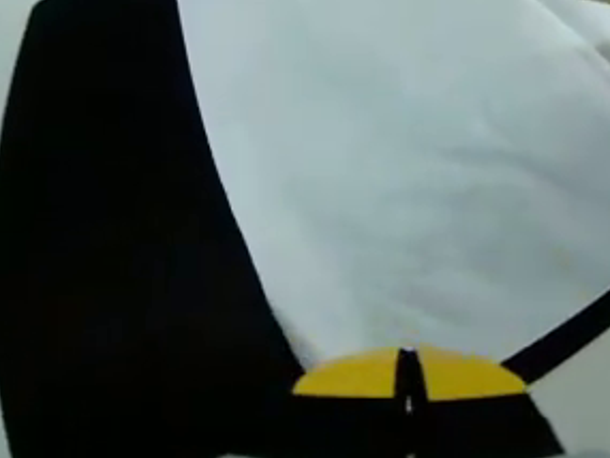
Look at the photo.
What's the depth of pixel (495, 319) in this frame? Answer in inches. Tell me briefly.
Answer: The distance from the camera to pixel (495, 319) is 5.0 in.
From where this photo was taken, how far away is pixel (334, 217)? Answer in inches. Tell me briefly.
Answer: The range from the camera to pixel (334, 217) is 6.0 in.
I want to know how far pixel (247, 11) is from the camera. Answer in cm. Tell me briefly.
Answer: The estimated depth of pixel (247, 11) from the camera is 21.8 cm.
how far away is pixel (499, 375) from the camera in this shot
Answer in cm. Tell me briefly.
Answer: The estimated depth of pixel (499, 375) from the camera is 9.4 cm.
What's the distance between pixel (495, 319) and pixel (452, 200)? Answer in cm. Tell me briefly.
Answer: A straight line from pixel (495, 319) to pixel (452, 200) would be 4.5 cm long.
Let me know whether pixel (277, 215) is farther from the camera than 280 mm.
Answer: No.
